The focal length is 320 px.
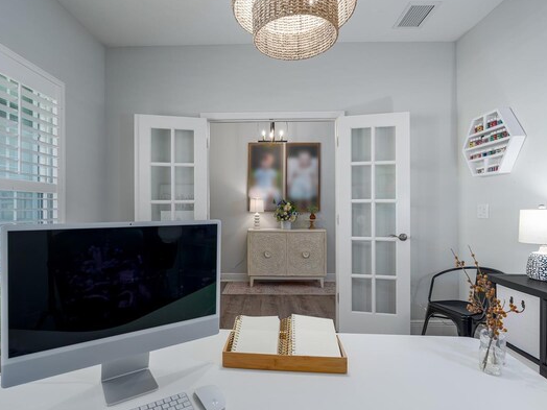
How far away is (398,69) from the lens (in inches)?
124

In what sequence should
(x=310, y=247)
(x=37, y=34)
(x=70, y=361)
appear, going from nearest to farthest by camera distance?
(x=70, y=361) < (x=37, y=34) < (x=310, y=247)

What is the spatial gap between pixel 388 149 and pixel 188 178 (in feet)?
6.28

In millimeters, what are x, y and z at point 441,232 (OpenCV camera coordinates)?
(1603, 261, 3131)

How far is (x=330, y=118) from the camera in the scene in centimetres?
317

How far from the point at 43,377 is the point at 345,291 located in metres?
2.64

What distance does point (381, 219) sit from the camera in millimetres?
3047

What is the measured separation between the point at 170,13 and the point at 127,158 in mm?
1372

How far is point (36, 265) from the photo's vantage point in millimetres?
776

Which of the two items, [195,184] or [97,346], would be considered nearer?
[97,346]

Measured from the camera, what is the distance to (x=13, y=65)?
1.98 metres

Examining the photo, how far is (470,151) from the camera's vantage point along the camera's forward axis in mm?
2858

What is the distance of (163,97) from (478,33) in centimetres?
290

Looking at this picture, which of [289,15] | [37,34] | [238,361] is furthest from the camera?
[37,34]

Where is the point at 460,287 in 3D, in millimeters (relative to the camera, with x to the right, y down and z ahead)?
(1768, 781, 3093)

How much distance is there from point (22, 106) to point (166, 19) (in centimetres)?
136

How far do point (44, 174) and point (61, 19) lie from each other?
126 centimetres

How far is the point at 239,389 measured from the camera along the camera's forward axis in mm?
911

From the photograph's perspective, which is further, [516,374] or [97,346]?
[516,374]

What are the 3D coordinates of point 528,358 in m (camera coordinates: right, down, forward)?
(1.34, 0.81, 1.74)

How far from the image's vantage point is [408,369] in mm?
1051

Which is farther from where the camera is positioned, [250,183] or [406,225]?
[250,183]

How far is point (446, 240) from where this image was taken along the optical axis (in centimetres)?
313
